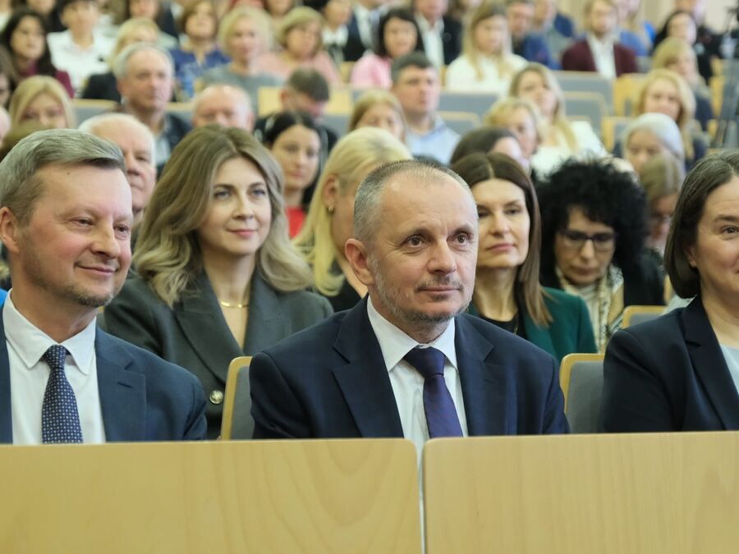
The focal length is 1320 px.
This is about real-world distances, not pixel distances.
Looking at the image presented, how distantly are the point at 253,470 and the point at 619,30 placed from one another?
8.58 meters

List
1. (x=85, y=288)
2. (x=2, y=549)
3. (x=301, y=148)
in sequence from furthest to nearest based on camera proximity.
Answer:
(x=301, y=148), (x=85, y=288), (x=2, y=549)

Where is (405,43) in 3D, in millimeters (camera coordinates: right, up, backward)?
(214, 1397, -7906)

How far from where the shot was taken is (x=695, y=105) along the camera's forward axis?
23.7ft

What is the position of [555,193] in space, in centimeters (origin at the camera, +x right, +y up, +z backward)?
(55, 25, -386)

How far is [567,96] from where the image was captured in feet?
25.4

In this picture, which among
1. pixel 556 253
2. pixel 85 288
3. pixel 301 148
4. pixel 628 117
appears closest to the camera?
pixel 85 288

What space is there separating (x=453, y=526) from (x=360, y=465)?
150 mm

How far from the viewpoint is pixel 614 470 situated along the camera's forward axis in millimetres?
1834

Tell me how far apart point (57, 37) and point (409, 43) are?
7.04 feet

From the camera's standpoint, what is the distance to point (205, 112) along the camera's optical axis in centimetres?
534

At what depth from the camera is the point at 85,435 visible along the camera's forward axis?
2268mm

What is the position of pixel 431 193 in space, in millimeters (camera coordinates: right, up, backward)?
(110, 148, -2338)

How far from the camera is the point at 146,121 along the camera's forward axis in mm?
5527

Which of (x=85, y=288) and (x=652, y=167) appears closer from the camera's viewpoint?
(x=85, y=288)

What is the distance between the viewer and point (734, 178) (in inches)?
104

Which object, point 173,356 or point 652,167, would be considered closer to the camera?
point 173,356

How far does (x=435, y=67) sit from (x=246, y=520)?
5.00 metres

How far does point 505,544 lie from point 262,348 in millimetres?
1337

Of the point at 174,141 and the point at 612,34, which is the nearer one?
the point at 174,141

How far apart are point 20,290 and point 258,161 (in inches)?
42.0

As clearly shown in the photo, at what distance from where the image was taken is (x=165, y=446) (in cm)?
174

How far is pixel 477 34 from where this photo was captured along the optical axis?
777cm
